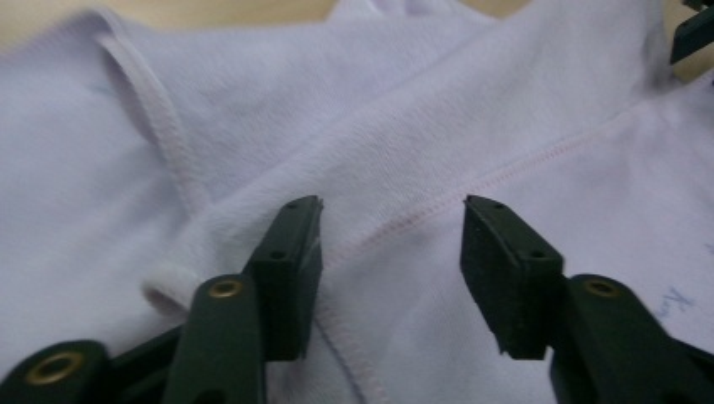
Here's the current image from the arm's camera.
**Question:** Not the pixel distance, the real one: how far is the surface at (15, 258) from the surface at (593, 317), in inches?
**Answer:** 6.6 in

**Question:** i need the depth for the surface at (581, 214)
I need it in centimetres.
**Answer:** 20.7 cm

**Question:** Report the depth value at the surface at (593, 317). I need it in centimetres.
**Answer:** 6.1 cm

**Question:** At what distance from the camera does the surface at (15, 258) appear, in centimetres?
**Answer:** 12.2 cm

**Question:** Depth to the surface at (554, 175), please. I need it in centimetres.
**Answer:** 20.8 cm

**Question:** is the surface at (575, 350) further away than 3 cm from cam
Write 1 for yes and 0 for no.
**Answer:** 1

